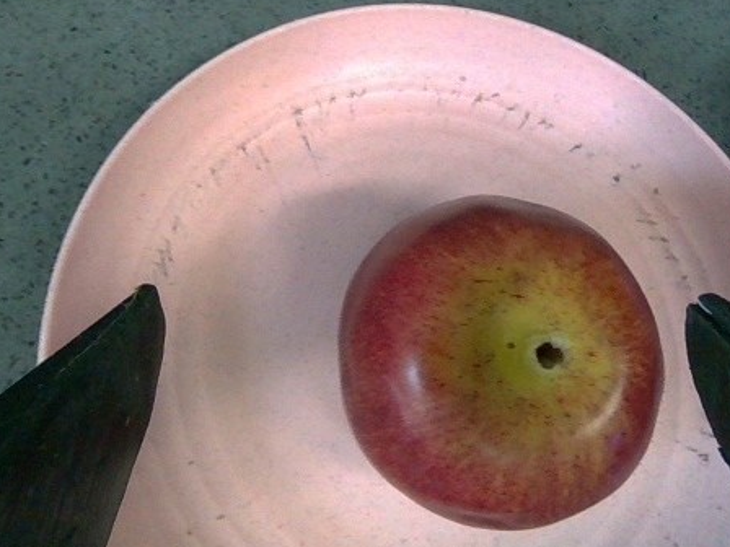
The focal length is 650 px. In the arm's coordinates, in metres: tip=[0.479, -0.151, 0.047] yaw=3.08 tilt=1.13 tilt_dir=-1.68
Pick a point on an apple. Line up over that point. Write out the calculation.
Apple: at (497, 358)
Going straight down, the gripper lands at: (371, 399)
Offset right in the picture ~ 0.024 m
Offset up in the picture ~ 0.005 m
Picture right, in the arm's axes = (cos(yaw), sin(yaw)) = (cos(3.08), sin(3.08)) = (-0.998, 0.062)
Picture up, in the arm's axes = (-sin(yaw), cos(yaw)) = (-0.062, -0.998)
Move = offset right * picture right + offset up * picture up = 0.024 * (-0.998, 0.062) + 0.005 * (-0.062, -0.998) = (-0.024, -0.004) m
New position = tip + move = (0.479, -0.151) + (-0.024, -0.004) = (0.455, -0.155) m
Distance to move = sqrt((-0.024)**2 + (-0.004)**2) = 0.024 m
Lined up already (within 0.02 m)? 0.024 >= 0.02, so no
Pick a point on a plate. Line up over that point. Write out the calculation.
Plate: at (264, 184)
Going straight down, the gripper lands at: (371, 399)
Offset right in the picture ~ -0.031 m
Offset up in the picture ~ 0.084 m
Picture right, in the arm's axes = (cos(yaw), sin(yaw)) = (cos(3.08), sin(3.08)) = (-0.998, 0.062)
Picture up, in the arm's axes = (-sin(yaw), cos(yaw)) = (-0.062, -0.998)
Move = offset right * picture right + offset up * picture up = -0.031 * (-0.998, 0.062) + 0.084 * (-0.062, -0.998) = (0.026, -0.086) m
New position = tip + move = (0.479, -0.151) + (0.026, -0.086) = (0.505, -0.237) m
Distance to move = sqrt(0.026**2 + (-0.086)**2) = 0.090 m
Lined up already (within 0.02 m)? 0.090 >= 0.02, so no
